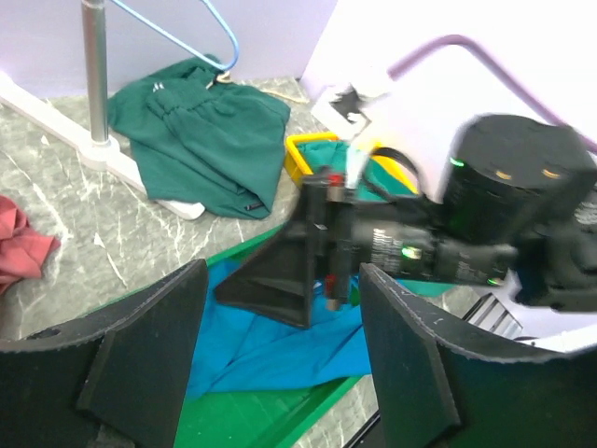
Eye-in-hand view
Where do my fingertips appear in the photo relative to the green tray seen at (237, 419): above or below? above
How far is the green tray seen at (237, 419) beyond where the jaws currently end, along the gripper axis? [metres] 0.020 m
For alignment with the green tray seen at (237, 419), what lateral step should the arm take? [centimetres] left by 6.9 cm
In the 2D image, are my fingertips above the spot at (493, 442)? yes
